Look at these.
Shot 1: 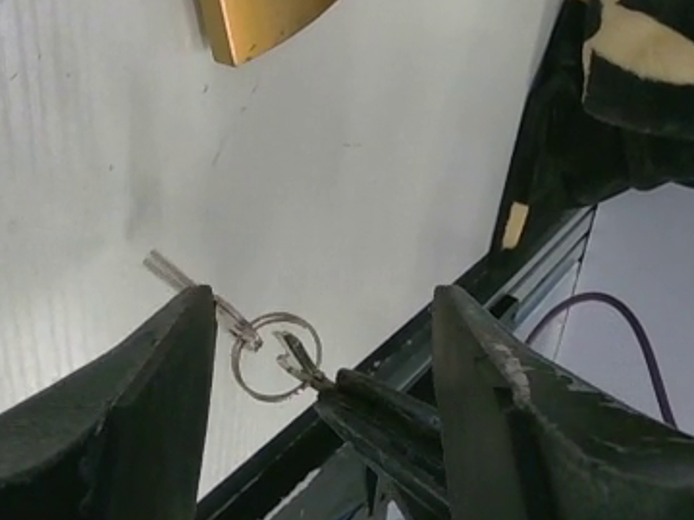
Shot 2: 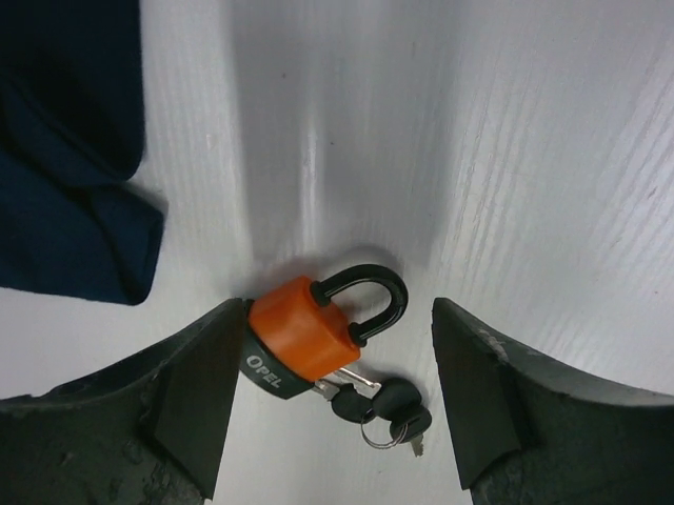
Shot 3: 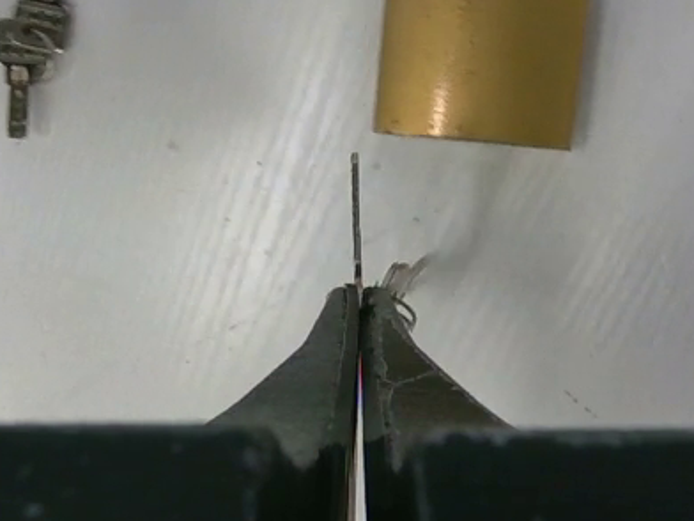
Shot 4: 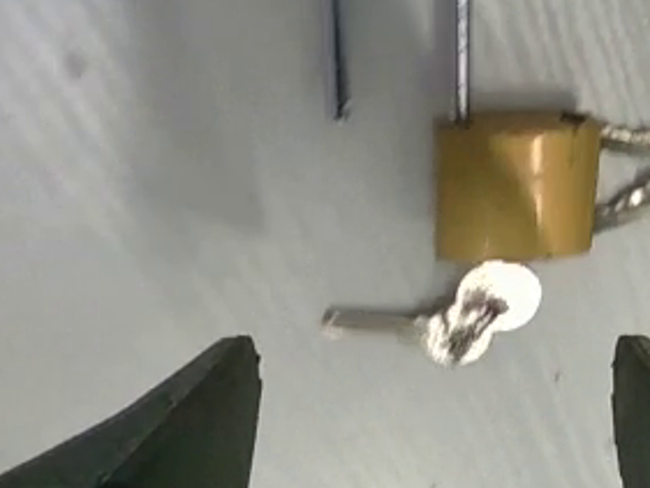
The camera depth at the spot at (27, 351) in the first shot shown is 7.9 inches.
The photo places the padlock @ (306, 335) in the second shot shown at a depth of 6.1 inches.
